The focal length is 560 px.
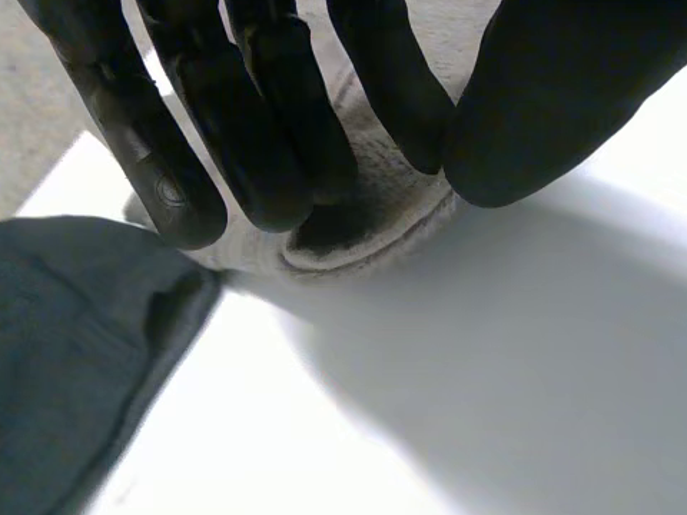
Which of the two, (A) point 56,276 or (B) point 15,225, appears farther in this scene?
(B) point 15,225

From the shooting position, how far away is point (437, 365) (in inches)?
6.91

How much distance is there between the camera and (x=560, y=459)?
0.485 feet

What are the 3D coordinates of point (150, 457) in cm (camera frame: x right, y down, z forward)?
(-7.2, 7.5, 21.2)

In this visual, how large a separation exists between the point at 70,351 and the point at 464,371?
178mm

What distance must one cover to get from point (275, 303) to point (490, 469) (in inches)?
3.99

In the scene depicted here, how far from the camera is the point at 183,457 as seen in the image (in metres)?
0.20

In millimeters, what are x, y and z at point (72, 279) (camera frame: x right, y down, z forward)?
(-135, 11, 278)

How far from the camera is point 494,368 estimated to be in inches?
6.60

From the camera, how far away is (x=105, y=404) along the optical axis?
0.758ft

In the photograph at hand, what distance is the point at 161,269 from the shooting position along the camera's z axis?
0.806ft

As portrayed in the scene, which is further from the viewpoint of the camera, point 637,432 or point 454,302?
point 454,302

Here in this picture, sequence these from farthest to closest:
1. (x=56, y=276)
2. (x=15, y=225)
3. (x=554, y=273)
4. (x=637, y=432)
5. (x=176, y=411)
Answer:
(x=15, y=225) → (x=56, y=276) → (x=176, y=411) → (x=554, y=273) → (x=637, y=432)

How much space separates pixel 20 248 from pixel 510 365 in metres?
0.27

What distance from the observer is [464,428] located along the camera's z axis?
0.16m

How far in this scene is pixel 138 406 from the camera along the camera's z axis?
229 mm

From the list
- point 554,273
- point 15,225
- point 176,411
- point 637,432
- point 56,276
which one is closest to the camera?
point 637,432

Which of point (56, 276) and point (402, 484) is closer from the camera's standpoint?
point (402, 484)

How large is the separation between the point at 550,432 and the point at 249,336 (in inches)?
4.49

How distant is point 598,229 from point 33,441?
0.23m

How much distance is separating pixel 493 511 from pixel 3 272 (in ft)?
0.88

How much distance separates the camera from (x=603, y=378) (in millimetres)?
153

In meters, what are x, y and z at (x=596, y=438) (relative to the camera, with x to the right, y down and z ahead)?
(0.065, 0.047, 0.147)
